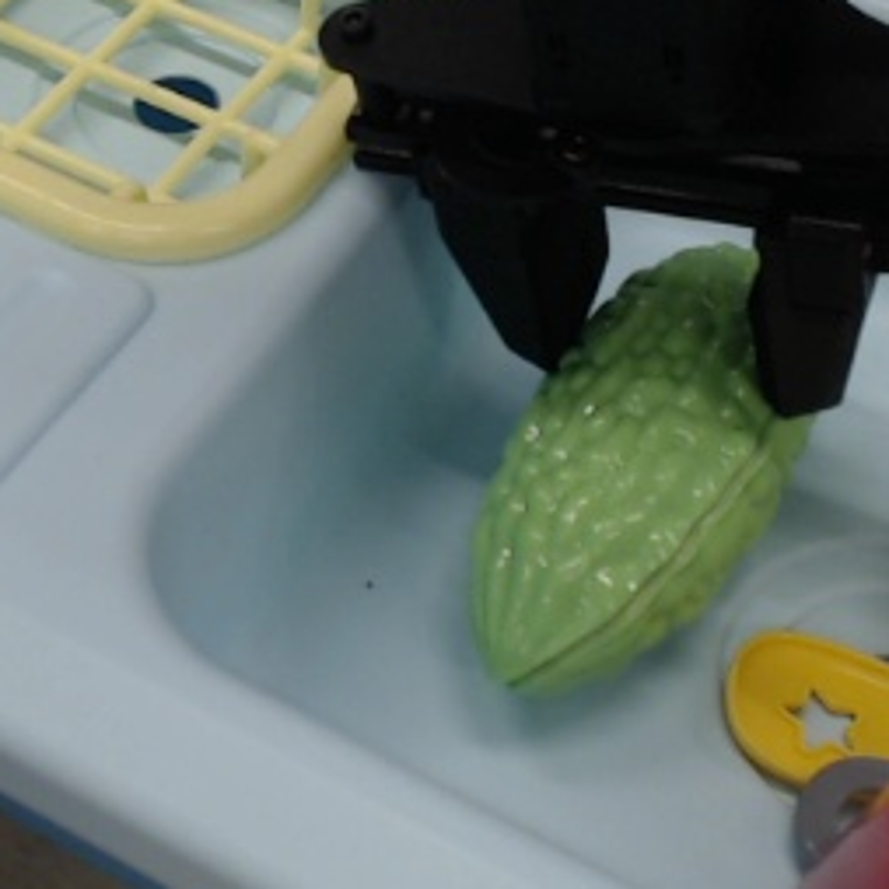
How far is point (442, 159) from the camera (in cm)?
32.3
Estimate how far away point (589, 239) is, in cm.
35.8
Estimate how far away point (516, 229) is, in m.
0.324
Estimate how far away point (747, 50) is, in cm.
29.5
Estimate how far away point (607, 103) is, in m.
0.297
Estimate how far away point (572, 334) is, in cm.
35.7
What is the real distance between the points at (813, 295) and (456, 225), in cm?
5.5
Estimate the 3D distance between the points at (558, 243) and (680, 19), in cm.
7.2
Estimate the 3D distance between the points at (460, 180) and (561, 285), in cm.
3.6
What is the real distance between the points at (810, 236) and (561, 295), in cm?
5.8
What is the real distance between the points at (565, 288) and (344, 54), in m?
0.059
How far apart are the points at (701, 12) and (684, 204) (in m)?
0.049
